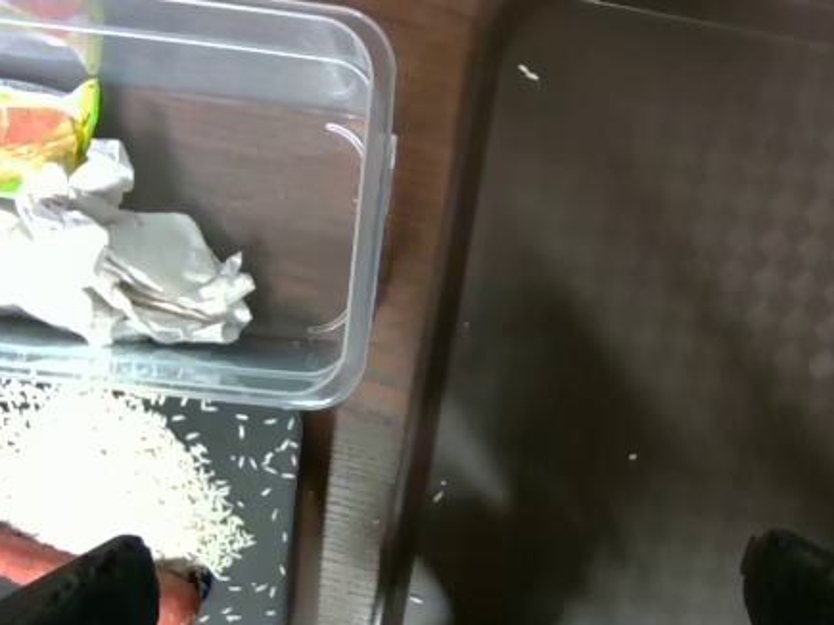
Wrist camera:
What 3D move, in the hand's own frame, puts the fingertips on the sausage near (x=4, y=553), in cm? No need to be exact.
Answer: left: 22 centimetres, then down: 16 centimetres, then forward: 16 centimetres
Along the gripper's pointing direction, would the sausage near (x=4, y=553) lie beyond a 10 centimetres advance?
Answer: yep
